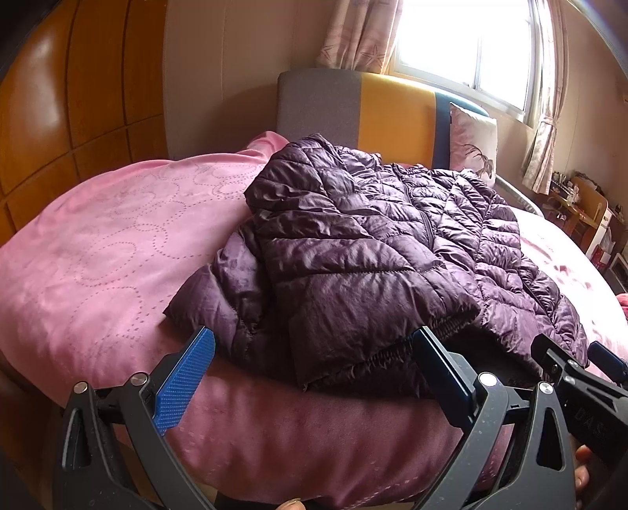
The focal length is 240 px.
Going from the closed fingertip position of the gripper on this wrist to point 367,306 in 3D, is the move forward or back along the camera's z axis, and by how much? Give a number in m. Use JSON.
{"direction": "forward", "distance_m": 0.032}

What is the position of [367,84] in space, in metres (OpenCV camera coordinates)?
(0.249, -0.831, 0.885)

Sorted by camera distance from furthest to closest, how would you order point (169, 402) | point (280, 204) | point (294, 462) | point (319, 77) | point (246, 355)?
point (319, 77) → point (280, 204) → point (246, 355) → point (294, 462) → point (169, 402)

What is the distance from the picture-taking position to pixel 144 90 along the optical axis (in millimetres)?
827

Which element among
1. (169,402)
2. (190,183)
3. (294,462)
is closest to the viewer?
(169,402)

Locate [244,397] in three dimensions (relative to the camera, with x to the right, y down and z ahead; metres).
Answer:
(-0.054, 0.105, 0.160)

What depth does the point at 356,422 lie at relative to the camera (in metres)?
0.149

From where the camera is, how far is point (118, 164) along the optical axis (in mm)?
868

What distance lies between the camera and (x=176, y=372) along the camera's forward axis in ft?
0.242

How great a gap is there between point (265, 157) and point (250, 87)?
2.977 feet

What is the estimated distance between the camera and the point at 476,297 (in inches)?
7.00

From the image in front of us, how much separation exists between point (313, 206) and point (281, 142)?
2.474 feet

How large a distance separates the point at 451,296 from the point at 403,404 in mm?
93

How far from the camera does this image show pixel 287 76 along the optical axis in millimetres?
901

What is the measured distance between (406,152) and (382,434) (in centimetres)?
115.2

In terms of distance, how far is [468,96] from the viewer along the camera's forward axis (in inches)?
40.71

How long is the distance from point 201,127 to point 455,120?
4.743 ft

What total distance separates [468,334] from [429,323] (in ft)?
0.149

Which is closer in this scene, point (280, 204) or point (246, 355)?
point (246, 355)

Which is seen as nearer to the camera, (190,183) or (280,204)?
(280,204)

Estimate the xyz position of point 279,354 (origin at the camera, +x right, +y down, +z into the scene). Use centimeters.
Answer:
(-2.7, 7.2, 17.8)

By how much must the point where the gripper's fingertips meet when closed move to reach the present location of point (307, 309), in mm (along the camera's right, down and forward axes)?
(-5, -1, 40)

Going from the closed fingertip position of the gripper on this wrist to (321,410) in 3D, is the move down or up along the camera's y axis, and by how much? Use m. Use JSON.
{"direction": "down", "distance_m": 0.076}

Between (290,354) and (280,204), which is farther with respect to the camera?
(280,204)

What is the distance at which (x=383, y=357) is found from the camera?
15.4cm

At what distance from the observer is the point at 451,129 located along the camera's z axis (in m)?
0.900

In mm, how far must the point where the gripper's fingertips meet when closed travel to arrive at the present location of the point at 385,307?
57
